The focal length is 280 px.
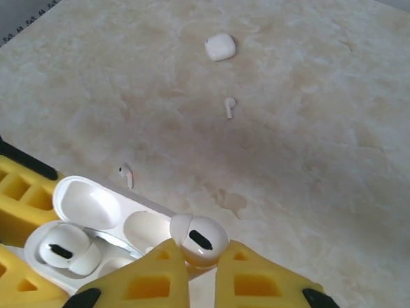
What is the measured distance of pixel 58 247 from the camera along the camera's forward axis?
0.097m

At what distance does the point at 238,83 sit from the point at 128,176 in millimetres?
212

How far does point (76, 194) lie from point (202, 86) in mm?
340

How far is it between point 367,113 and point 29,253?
1.354 feet

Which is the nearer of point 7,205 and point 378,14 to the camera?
point 7,205

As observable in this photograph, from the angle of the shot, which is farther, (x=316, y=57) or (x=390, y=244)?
(x=316, y=57)

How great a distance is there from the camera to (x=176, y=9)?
503mm

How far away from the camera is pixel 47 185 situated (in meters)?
0.123

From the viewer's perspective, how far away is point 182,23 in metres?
0.486

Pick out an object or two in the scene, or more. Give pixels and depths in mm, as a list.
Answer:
- pale table (313,123): 381 mm
- shut white case (220,47): 430 mm

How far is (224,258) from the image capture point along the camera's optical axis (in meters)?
0.079

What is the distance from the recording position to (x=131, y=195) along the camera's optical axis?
0.362 ft

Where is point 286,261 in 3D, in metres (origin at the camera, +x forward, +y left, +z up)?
(0.314, -0.093, -0.122)

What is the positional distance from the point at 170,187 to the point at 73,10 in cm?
42.2

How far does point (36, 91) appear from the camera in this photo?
0.454 meters

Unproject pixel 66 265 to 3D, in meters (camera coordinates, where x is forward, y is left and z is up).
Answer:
(0.099, 0.051, -0.041)

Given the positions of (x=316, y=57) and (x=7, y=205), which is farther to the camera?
(x=316, y=57)

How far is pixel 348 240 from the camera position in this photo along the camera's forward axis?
31.7 cm
